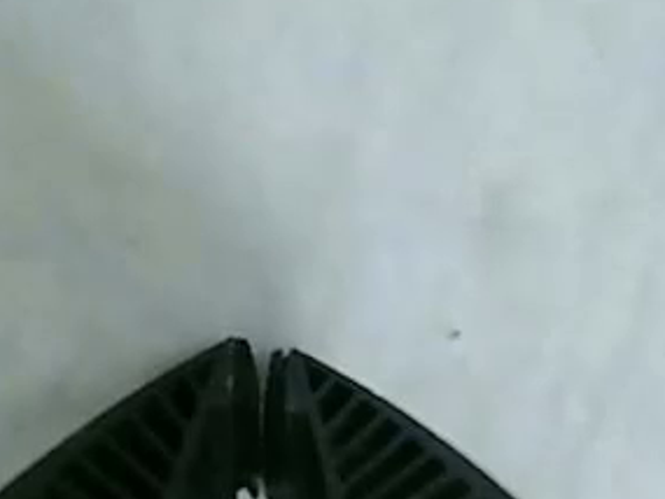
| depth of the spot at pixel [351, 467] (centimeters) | 11.0 |
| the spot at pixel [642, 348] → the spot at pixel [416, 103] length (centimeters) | 4.7 |
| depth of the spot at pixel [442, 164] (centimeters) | 13.5 |
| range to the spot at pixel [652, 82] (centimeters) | 13.7 |
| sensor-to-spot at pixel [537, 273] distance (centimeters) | 14.0 |
